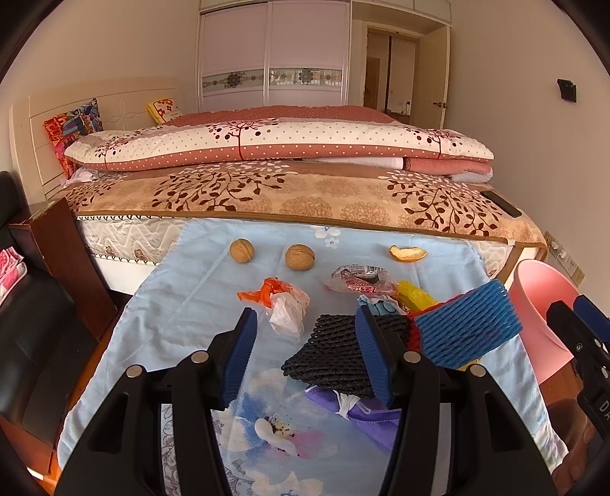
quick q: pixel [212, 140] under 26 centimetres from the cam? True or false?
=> false
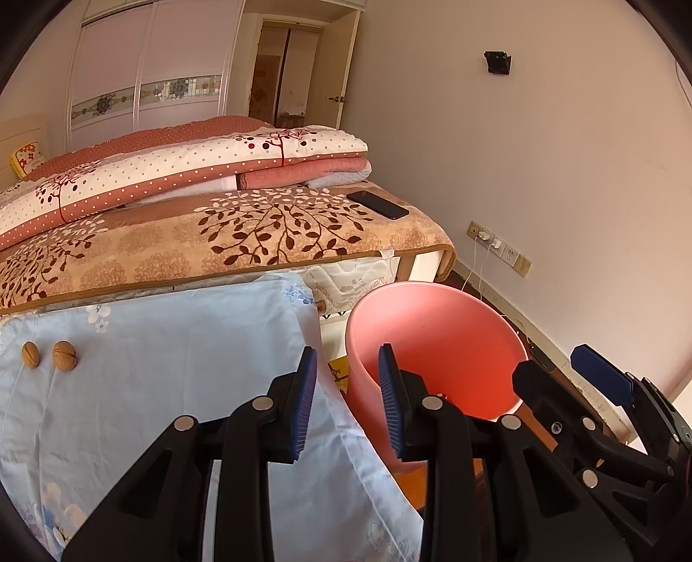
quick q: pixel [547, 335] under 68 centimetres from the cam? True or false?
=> false
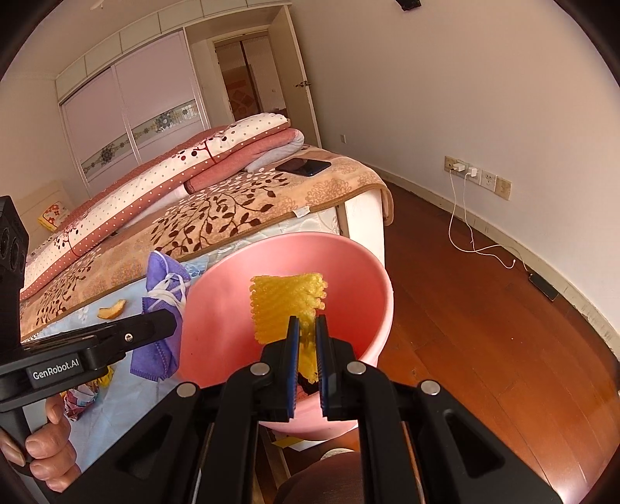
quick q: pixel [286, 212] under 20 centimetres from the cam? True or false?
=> false
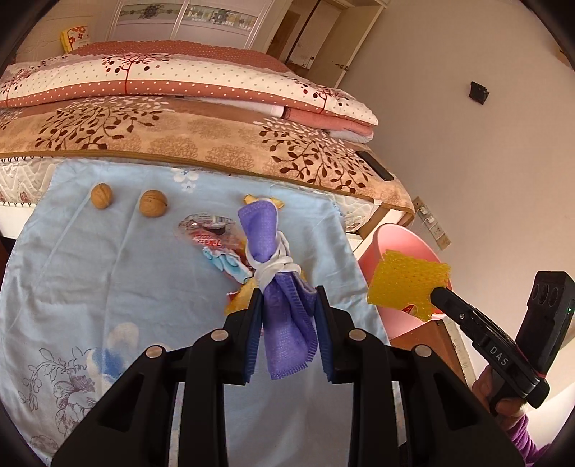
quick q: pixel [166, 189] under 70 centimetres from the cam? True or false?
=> true
